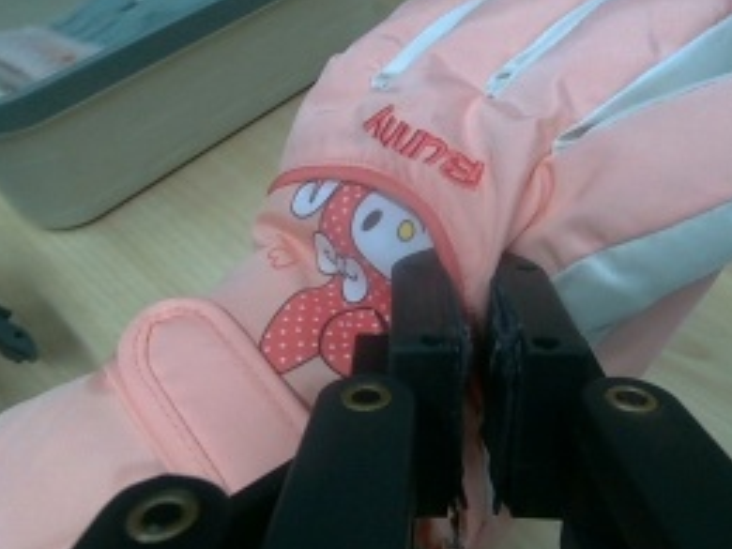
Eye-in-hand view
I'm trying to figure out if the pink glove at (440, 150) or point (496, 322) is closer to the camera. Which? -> point (496, 322)
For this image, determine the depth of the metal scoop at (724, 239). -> The camera can't see the metal scoop from here.
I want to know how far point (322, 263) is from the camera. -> It's about 137 millimeters away.
